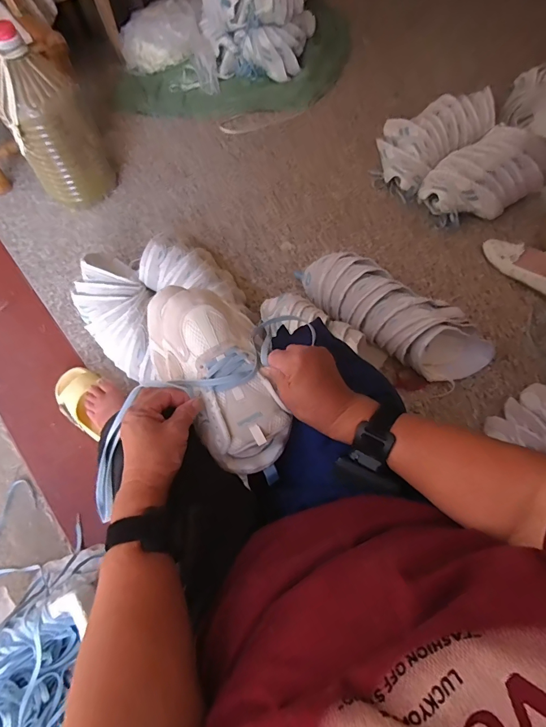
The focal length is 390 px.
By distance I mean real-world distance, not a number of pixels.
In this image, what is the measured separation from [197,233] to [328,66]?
0.856 meters

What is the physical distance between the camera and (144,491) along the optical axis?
1.138 feet

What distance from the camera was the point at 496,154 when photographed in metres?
1.077

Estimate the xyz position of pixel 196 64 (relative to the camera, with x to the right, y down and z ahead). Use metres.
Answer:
(-0.266, -1.043, 1.355)

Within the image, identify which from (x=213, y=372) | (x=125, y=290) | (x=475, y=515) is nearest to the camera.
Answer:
(x=475, y=515)

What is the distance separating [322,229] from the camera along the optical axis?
113.1cm

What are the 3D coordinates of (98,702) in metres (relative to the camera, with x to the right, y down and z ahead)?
(-0.111, 0.216, 0.248)

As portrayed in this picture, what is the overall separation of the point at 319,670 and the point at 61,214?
124.9 cm

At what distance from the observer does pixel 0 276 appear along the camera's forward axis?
1.032 m

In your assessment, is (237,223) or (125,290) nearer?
(125,290)

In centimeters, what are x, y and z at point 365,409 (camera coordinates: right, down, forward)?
(9.3, 4.6, 38.9)

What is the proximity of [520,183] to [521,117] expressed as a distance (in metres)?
0.283

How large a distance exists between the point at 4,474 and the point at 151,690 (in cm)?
78.1

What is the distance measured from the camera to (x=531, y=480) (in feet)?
0.984

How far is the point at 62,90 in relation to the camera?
90.4 centimetres

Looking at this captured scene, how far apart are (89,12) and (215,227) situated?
1.004 m

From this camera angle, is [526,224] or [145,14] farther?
[145,14]

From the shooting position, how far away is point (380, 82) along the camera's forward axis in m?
1.364

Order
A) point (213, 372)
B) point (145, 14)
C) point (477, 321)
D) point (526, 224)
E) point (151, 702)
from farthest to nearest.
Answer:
point (145, 14) > point (526, 224) > point (477, 321) > point (213, 372) > point (151, 702)

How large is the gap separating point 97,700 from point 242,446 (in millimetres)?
238

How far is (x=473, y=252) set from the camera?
109.5 cm

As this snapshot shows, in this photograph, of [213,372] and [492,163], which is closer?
[213,372]

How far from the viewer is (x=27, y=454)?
0.861 meters
